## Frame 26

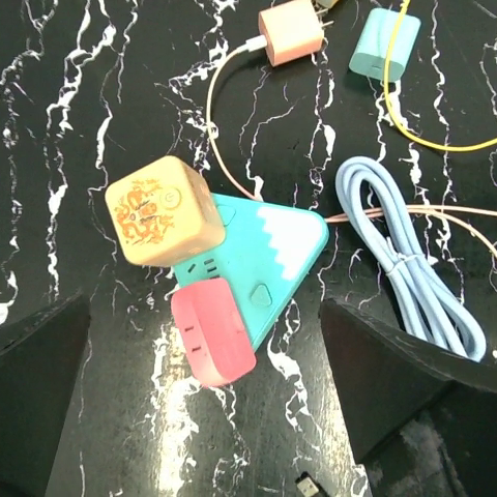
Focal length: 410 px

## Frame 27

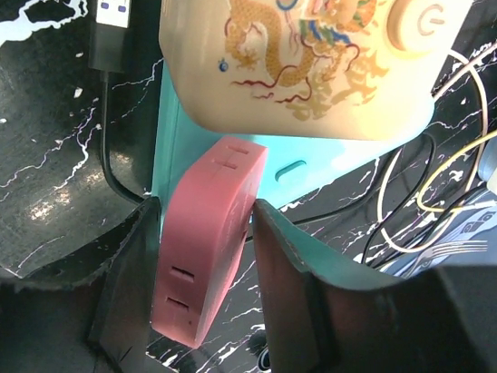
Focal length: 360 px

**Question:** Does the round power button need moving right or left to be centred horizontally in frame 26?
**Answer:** right

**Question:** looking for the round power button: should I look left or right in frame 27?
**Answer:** right

